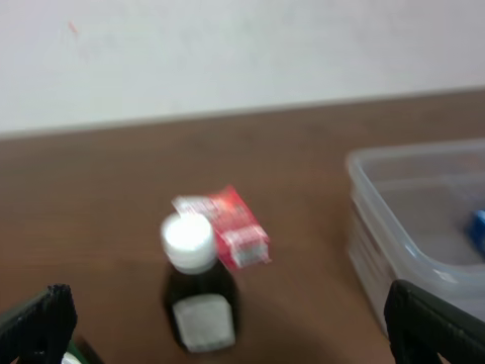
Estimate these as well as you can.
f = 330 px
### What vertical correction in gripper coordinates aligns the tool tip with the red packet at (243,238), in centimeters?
The up/down move of the end effector in its own frame that lines it up with the red packet at (243,238) is 10.3 centimeters down.

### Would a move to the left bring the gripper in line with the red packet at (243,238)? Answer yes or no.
no

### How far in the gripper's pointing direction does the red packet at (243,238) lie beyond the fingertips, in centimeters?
About 17.3 centimeters.

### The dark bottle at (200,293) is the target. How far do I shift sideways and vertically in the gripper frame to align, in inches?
Move the gripper 0.5 inches left and 3.2 inches down.

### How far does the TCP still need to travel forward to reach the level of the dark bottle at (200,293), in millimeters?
I'd say 85 millimeters.

